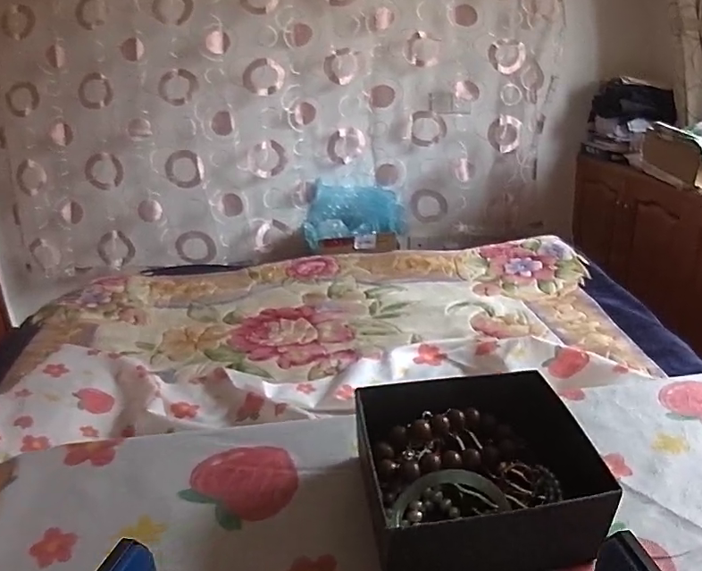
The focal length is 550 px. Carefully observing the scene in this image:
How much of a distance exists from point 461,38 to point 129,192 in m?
1.415

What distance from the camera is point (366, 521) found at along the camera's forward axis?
0.314 meters

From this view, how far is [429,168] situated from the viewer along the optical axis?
2.187m

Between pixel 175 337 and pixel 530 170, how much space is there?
1.656m

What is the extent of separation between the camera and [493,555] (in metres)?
0.250

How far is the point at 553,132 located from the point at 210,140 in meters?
1.394

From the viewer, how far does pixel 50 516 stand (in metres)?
0.319

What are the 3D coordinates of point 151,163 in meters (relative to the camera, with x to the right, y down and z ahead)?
(-0.769, -0.493, 2.013)

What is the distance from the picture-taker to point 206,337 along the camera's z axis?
46.70 inches

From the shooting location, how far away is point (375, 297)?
4.373 feet

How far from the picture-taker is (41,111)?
185.3 cm

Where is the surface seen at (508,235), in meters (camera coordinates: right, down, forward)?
(0.672, -0.229, 2.304)

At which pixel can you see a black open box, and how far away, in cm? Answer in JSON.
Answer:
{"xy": [499, 552], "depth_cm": 24.9}

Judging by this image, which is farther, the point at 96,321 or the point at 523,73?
the point at 523,73

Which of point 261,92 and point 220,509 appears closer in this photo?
point 220,509

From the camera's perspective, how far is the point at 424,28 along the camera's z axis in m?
1.980

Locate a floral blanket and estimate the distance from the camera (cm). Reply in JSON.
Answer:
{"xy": [325, 315], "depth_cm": 126.2}

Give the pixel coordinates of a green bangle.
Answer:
(446, 494)

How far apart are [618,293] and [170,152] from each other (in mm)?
1638

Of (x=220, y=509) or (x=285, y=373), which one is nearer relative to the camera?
(x=220, y=509)
